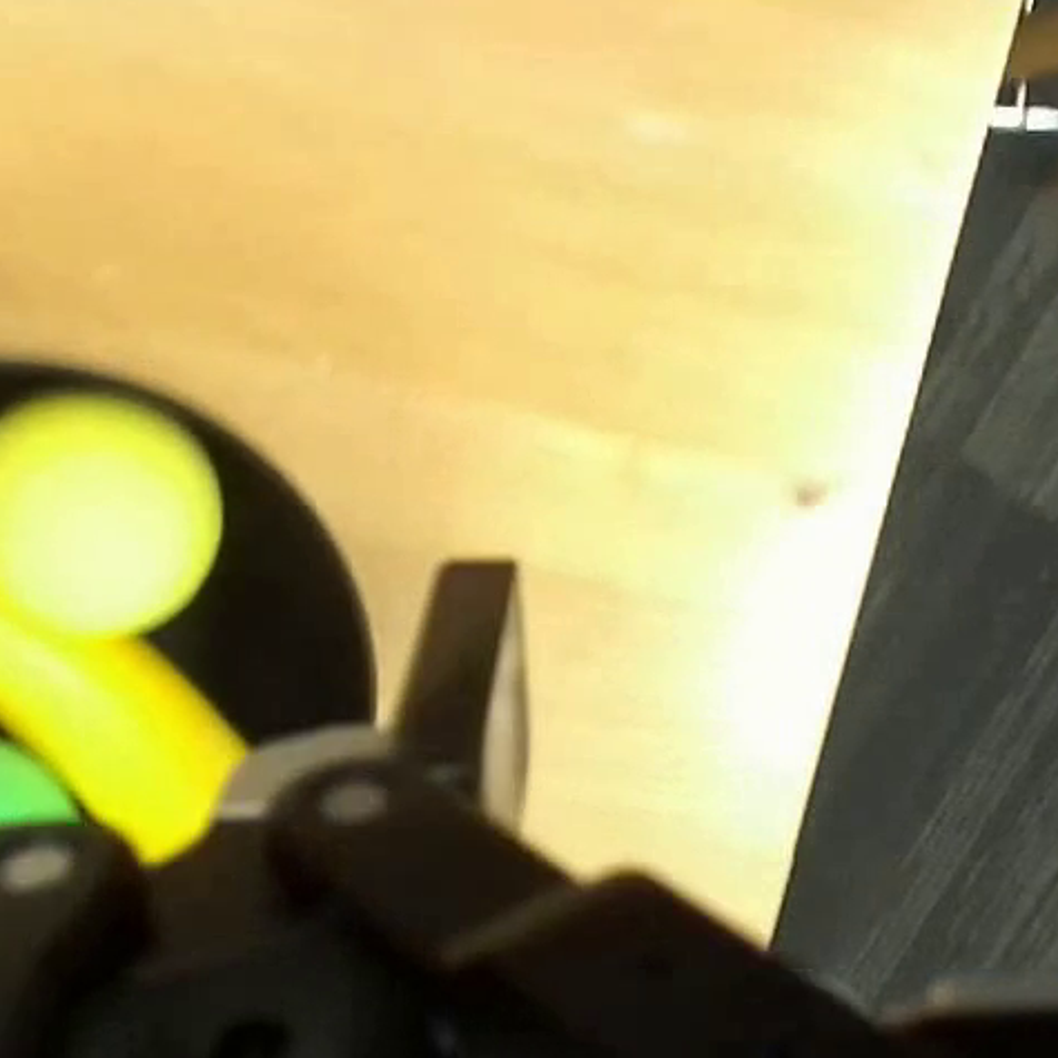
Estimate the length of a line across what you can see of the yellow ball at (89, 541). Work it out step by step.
Real size: about 5.8 cm
Endpoints: (89, 395), (89, 635)
Size in pixels = 635 - 395 = 240 px
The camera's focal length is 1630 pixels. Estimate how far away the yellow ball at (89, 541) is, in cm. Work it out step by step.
Distance = focal length * real size / size in pixels = 1630 * 5.8 / 240 = 39.4 cm
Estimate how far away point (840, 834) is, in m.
1.448
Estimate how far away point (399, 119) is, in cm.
44.3
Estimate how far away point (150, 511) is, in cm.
39.0
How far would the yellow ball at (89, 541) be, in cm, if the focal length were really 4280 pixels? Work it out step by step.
Distance = focal length * real size / size in pixels = 4280 * 5.8 / 240 = 103.4 cm
